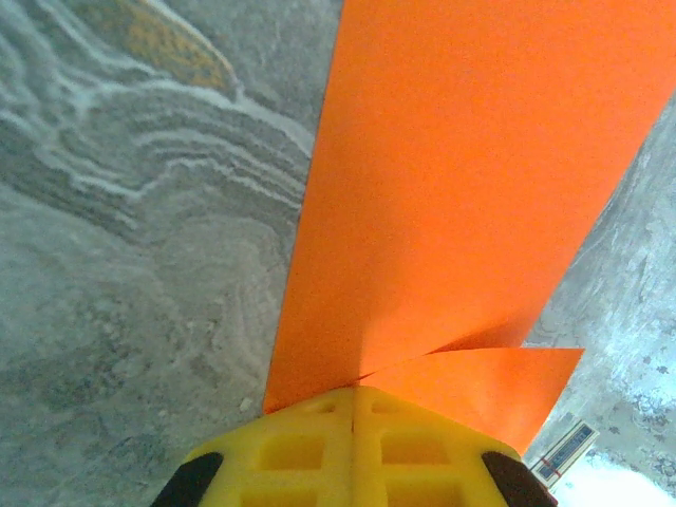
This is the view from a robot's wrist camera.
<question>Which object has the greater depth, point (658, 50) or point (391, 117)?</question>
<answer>point (658, 50)</answer>
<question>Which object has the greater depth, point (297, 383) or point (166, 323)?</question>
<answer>point (297, 383)</answer>
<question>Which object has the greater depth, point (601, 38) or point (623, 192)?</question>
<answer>point (623, 192)</answer>
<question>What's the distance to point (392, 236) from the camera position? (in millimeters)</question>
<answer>approx. 72 mm</answer>
